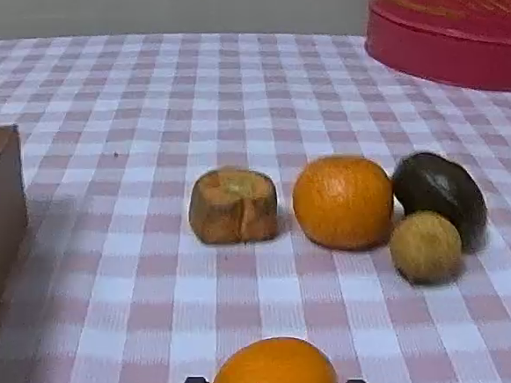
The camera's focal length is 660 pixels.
> Suppose a calibration error shifted a marker from the squat brown-orange fruit at (343, 198) to the dark purple fruit at (431, 182). In which direction is the shift, left or right?
Right.
> If the hand sits mid-frame, which side of it, right or left, has more room to spare because of the squat brown-orange fruit at (343, 198)?
Left.
